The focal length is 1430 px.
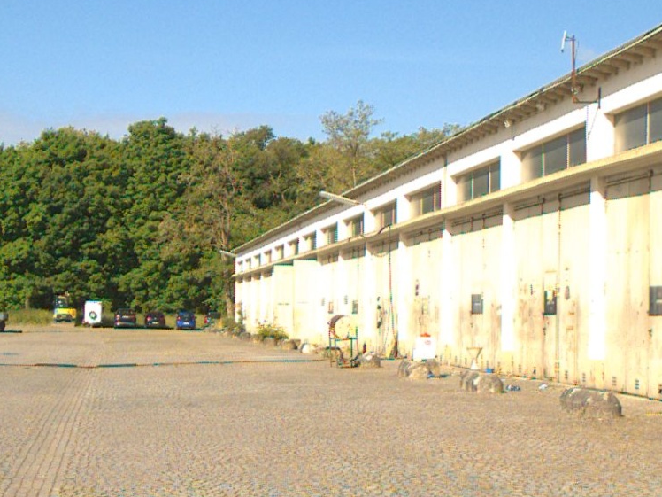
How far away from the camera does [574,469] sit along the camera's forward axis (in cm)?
1349

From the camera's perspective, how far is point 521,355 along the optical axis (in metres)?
31.8

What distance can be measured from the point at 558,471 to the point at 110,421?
8.20m

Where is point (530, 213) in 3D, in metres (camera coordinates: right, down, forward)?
(4.29, -0.70, 31.32)

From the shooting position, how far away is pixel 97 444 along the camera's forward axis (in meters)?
16.7

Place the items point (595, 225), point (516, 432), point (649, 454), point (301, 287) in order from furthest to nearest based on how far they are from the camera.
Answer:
point (301, 287)
point (595, 225)
point (516, 432)
point (649, 454)

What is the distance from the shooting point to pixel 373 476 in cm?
1311

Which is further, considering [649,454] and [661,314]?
[661,314]

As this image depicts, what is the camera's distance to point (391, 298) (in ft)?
154

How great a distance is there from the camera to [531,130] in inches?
1217

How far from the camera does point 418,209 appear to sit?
43800mm

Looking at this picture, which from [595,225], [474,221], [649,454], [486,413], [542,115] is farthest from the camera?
[474,221]

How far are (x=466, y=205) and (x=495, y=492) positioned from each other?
79.3 ft

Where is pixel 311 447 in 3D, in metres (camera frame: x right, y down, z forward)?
(-0.22, 2.10, 15.78)

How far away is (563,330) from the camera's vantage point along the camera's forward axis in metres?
29.0

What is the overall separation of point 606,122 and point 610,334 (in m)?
3.65

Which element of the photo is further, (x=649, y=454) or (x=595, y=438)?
(x=595, y=438)

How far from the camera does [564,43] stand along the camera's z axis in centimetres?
2635

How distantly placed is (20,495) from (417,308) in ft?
102

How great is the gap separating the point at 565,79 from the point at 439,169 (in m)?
12.1

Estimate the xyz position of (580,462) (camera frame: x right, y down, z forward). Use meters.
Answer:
(2.42, 1.99, 14.07)

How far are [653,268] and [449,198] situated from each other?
14262mm

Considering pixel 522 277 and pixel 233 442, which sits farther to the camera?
pixel 522 277
